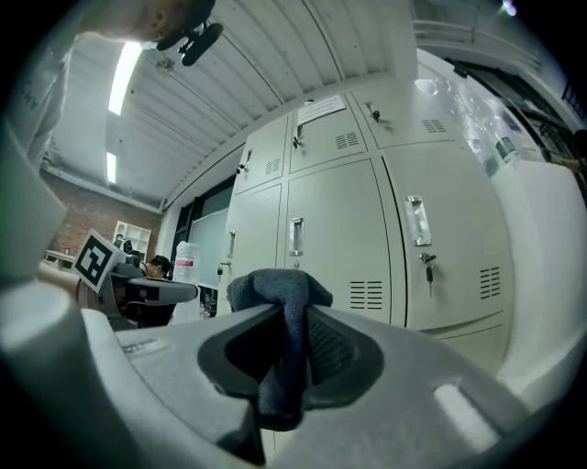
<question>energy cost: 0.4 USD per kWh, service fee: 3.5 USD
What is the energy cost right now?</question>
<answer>0.4 USD per kWh</answer>
<question>Say which is nearer to the lens: the cloth at [293, 297] or point [414, 267].</question>
<answer>The cloth at [293, 297]</answer>
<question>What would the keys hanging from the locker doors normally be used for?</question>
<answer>Locking and unlocking the doors</answer>
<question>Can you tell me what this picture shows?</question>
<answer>A gripper holds a dark cloth in front of pale metal lockers in an indoor room with a white ceiling and a brick wall in the background.</answer>
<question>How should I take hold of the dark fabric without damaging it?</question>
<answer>Pinch it gently between the gripper's fingers and lift it without tugging.</answer>
